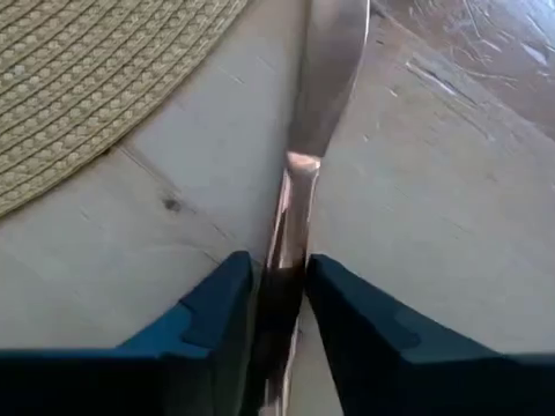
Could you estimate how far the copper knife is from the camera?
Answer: 11.0 cm
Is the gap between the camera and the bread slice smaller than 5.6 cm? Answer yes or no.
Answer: I don't see a bread slice.
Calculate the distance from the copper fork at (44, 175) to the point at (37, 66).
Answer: I'd need a view that shows the copper fork, and this one doesn't.
